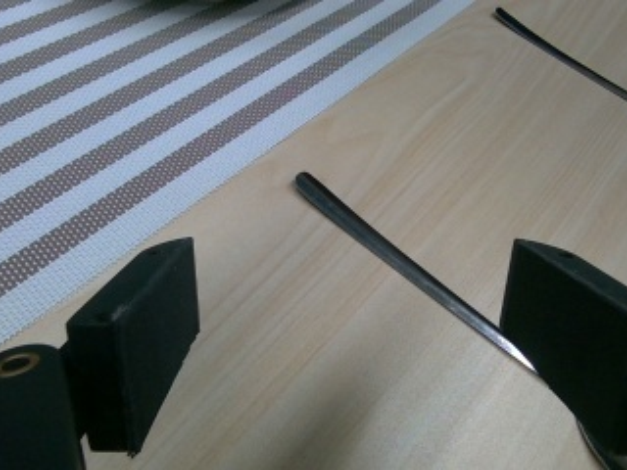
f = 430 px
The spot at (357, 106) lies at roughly 8 in from the camera.
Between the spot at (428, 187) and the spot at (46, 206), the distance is 6 in.
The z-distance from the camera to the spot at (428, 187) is 8 in.
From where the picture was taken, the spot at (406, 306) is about 6 in away.
